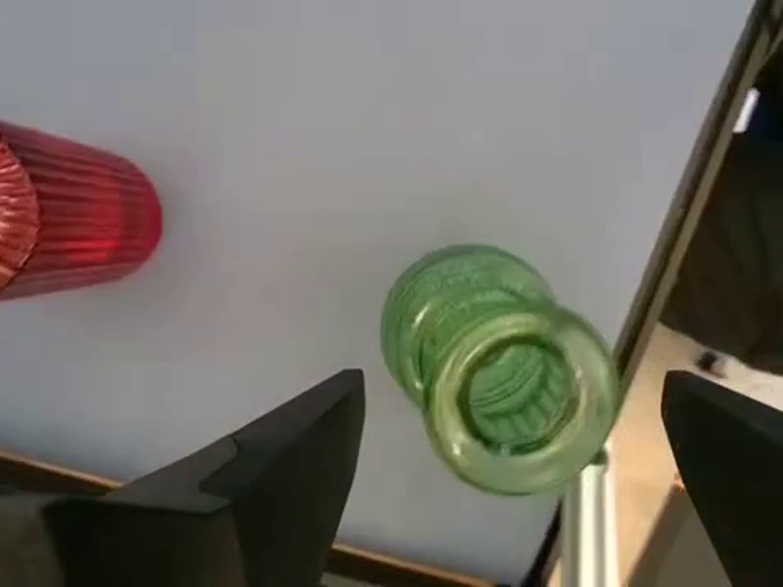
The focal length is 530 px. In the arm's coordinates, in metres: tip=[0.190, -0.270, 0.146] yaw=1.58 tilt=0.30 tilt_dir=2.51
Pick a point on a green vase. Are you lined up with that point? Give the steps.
Green vase: at (498, 387)
Where the gripper would land: (486, 364)
Error right in the image ~ 0.004 m
Error up in the image ~ -0.006 m
Image right, in the arm's axes = (cos(yaw), sin(yaw)) = (cos(1.58), sin(1.58)) = (-0.009, 1.000)
Image up, in the arm's axes = (-sin(yaw), cos(yaw)) = (-1.000, -0.009)
Move = error right * image right + error up * image up = 0.004 * (-0.009, 1.000) + (-0.006) * (-1.000, -0.009) = (0.006, 0.004) m
New position = tip + move = (0.190, -0.270) + (0.006, 0.004) = (0.196, -0.266) m
Length of the move = sqrt(0.006**2 + 0.004**2) = 0.007 m
Lined up (within 0.02 m)? 0.007 < 0.02, so yes
